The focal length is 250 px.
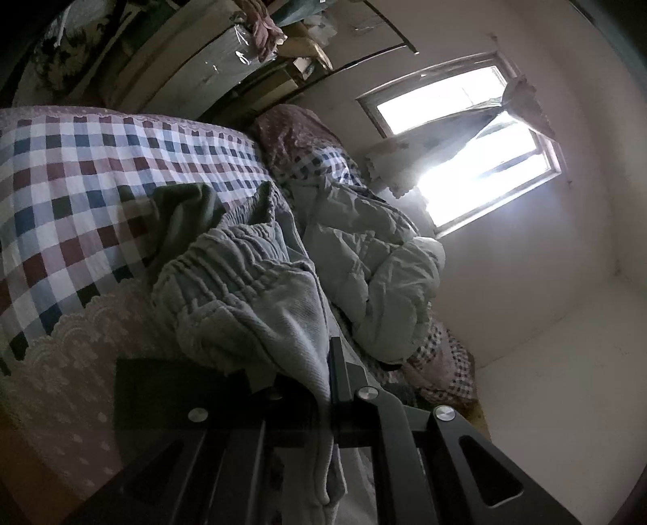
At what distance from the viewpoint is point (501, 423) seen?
1.085m

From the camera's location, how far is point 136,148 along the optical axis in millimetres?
257

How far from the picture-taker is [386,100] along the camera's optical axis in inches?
45.24

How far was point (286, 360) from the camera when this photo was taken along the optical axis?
0.084m

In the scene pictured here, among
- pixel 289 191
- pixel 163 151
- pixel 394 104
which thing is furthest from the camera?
pixel 394 104

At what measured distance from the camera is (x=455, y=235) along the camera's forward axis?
52.59 inches

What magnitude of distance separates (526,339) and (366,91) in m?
2.159

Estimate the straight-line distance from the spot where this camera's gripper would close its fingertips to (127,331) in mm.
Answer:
189

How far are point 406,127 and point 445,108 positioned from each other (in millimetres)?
321

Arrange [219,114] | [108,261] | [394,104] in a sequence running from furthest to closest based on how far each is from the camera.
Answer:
1. [394,104]
2. [219,114]
3. [108,261]

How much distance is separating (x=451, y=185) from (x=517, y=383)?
1.478 meters

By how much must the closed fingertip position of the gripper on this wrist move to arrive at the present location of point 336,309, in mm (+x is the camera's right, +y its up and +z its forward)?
(52, -49, 587)

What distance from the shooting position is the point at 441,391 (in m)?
1.157

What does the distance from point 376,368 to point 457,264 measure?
3.178 feet

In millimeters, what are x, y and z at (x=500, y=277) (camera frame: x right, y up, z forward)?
(1229, 20, 1355)

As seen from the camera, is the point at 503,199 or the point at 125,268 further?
the point at 503,199

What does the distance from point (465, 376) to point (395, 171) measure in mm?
1238

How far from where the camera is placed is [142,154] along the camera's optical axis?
268 millimetres

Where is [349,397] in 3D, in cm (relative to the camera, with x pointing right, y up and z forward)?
(1.1, -4.0, 7.7)

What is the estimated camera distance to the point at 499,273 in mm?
1348

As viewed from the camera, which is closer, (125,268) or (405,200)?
(125,268)

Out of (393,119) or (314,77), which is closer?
(314,77)

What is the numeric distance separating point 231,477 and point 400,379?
1178 mm

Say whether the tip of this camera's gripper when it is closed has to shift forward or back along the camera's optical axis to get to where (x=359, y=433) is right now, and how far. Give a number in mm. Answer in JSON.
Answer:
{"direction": "back", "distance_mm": 68}

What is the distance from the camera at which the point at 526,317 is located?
1406 mm

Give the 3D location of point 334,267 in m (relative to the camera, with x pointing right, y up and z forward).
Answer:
(0.045, 0.036, 0.701)

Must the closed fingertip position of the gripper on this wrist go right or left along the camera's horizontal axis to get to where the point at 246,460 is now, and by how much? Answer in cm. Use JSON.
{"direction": "left", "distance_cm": 1.7}
